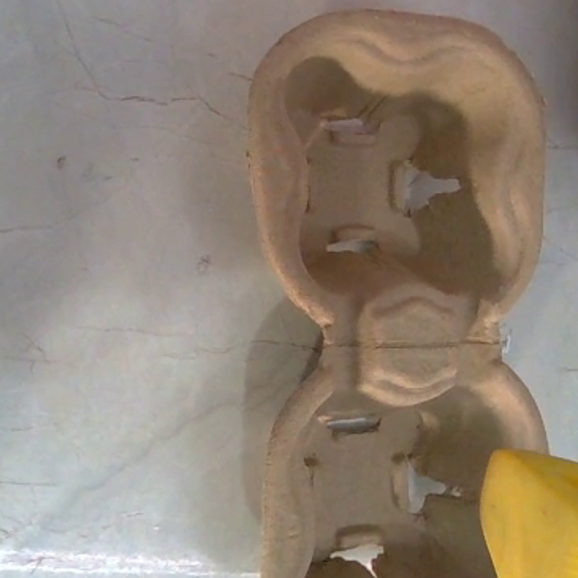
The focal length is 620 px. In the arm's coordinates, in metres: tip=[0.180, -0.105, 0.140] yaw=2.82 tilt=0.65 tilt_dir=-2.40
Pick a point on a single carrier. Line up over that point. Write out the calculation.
Single carrier: pixel (399, 186)
Where the gripper would land: (99, 393)
Error right in the picture ≈ 0.113 m
Error up in the picture ≈ 0.075 m
Picture right, in the arm's axes = (cos(yaw), sin(yaw)) = (cos(2.82), sin(2.82)) = (-0.949, 0.316)
Picture up, in the arm's axes = (-sin(yaw), cos(yaw)) = (-0.316, -0.949)
Move = error right · picture right + error up · picture up = 0.113 · (-0.949, 0.316) + 0.075 · (-0.316, -0.949) = (-0.131, -0.035) m
New position = tip + move = (0.180, -0.105) + (-0.131, -0.035) = (0.049, -0.140) m
Length of the move = √((-0.131)² + (-0.035)²) = 0.136 m
Lined up to begin with (within 0.02 m)? 0.136 ≥ 0.02, so no
